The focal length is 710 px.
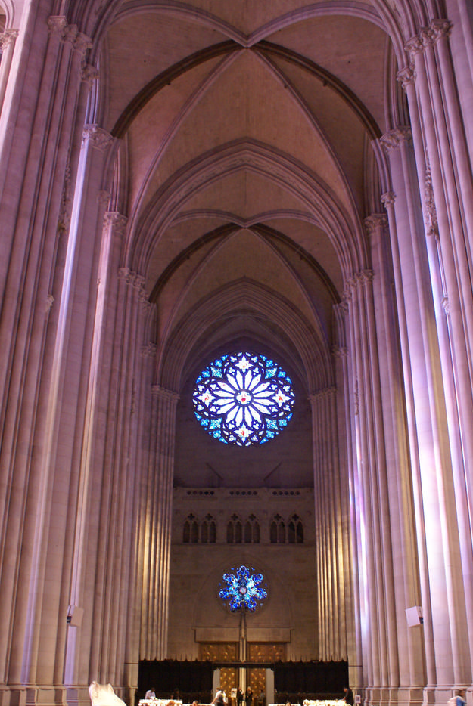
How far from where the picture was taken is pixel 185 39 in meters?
20.9

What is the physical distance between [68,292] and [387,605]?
11792mm

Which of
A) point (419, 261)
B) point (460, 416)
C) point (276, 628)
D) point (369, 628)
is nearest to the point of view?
point (460, 416)

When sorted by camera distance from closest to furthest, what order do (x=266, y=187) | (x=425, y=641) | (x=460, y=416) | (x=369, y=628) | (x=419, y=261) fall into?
(x=460, y=416), (x=425, y=641), (x=419, y=261), (x=369, y=628), (x=266, y=187)

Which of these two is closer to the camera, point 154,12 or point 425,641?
point 425,641

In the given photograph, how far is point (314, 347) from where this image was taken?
3359 cm

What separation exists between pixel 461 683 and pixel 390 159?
12983 mm

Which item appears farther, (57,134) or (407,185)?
(407,185)

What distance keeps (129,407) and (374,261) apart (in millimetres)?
9071

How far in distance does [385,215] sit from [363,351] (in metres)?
4.33

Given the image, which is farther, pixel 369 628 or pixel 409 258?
pixel 369 628

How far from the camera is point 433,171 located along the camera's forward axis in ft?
44.7

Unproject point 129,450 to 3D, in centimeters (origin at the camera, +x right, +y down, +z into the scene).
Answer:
(-375, 342, 2472)

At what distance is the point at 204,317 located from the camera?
113ft

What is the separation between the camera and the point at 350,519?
86.8 feet

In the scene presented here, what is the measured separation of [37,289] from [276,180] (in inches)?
617

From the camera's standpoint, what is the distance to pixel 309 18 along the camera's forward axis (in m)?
20.2

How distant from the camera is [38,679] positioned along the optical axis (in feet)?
41.9

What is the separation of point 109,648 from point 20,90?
14621mm

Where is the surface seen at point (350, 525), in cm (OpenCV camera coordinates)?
(435, 658, 2655)

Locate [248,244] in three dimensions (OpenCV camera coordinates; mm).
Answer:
(537, -4789, 31507)

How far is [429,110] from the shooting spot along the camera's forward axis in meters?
14.1

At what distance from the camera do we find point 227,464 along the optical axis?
36.4 metres
